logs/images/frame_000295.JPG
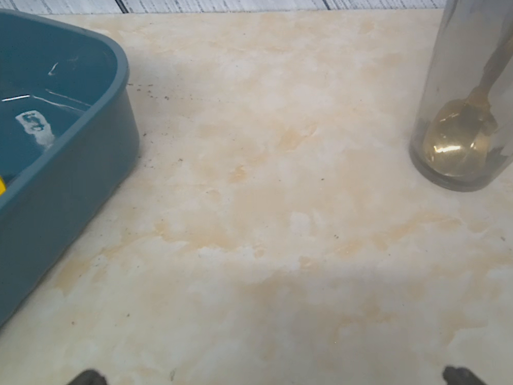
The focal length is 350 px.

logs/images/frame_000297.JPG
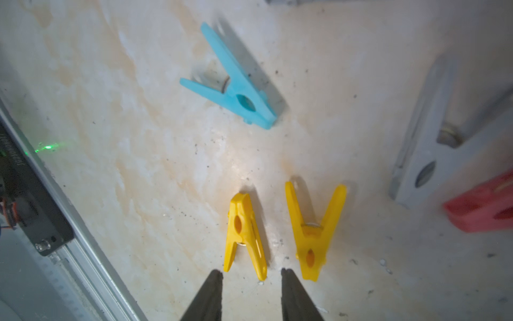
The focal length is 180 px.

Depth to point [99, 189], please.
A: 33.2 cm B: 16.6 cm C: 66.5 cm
B
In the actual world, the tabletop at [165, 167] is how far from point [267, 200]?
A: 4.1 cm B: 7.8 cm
B
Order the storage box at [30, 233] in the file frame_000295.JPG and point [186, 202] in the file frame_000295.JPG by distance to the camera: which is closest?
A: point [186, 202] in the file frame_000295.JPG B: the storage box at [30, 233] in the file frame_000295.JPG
B
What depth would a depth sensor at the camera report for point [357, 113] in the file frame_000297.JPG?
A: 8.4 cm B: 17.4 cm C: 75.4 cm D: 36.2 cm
A
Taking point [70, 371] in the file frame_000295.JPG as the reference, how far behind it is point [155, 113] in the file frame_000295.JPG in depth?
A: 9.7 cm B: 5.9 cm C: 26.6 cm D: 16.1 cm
A
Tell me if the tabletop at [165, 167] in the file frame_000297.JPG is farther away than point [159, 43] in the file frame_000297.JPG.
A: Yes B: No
A
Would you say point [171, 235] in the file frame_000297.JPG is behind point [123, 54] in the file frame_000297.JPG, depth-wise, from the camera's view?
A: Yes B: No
A
